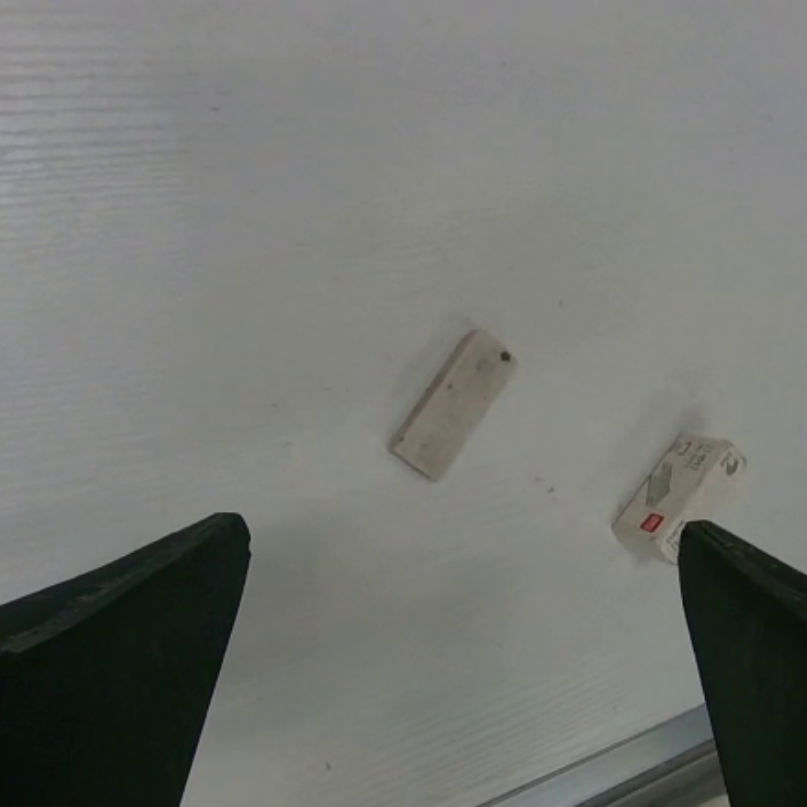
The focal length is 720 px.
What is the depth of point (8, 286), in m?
0.198
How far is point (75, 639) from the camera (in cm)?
8.8
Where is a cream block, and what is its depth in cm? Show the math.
Pixel: (454, 401)
Edges: (410, 467), (497, 340)
Span in pixels = sqrt((497 - 410)**2 + (467 - 340)**2) = 154 px
Real span ~ 5.5 cm
Depth = focal length * real span / span in pixels = 720 * 5.5 / 154 = 25.7 cm
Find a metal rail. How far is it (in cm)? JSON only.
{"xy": [639, 769], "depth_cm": 32.5}
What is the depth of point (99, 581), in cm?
10.3
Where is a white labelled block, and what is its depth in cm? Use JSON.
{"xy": [677, 496], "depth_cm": 28.5}
